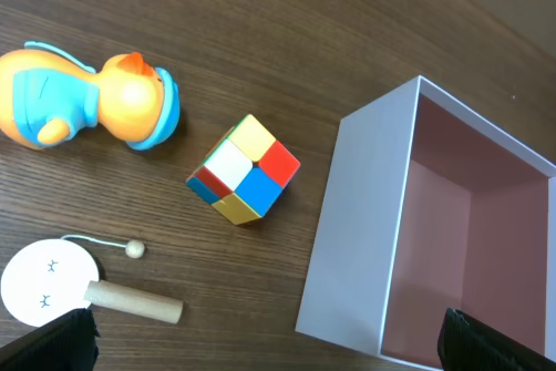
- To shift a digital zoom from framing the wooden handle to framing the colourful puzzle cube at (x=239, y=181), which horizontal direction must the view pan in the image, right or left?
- Right.
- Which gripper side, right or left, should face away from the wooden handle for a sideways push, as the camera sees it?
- Right.
